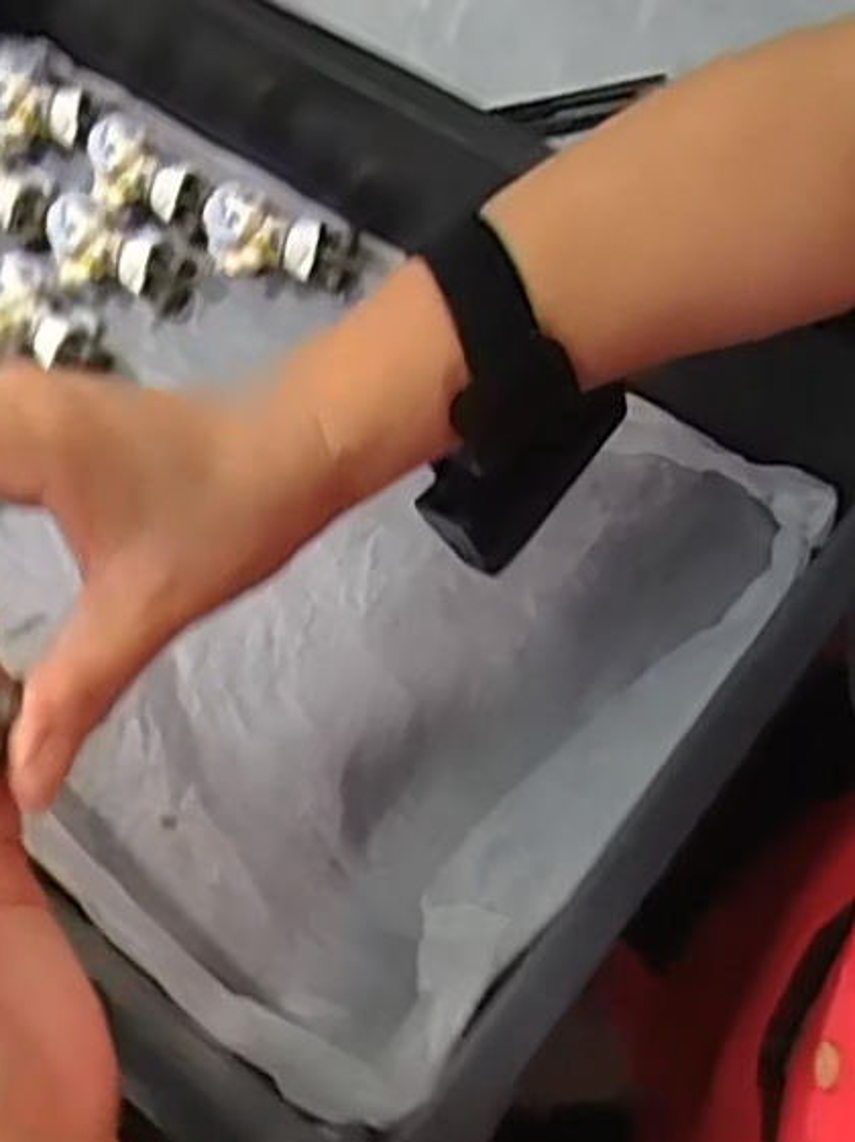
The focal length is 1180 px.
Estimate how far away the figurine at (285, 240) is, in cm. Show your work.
Edges: (200, 218), (356, 275)
True size ≈ 6.7 cm
Size in pixels = √((356 - 200)² + (275 - 218)²) = 166 px
Distance from the camera = focal length × true size / size in pixels = 1180 × 6.7 / 166 = 47.6 cm
